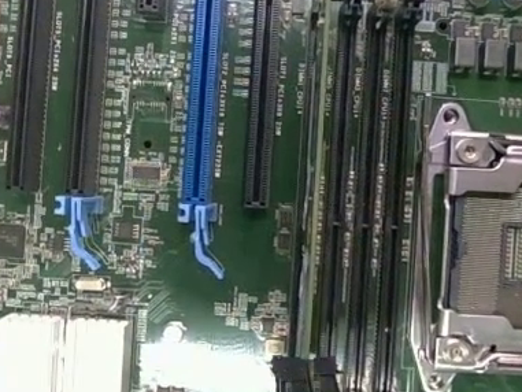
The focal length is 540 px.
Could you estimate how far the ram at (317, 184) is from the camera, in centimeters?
About 18.8 centimeters
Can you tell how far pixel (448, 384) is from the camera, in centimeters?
About 18.9 centimeters
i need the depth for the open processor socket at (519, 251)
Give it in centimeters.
About 18.6 centimeters
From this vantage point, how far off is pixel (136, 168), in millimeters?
About 192 millimeters
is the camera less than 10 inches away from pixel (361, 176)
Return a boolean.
True
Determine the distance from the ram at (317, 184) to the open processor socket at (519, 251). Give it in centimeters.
About 7.5 centimeters
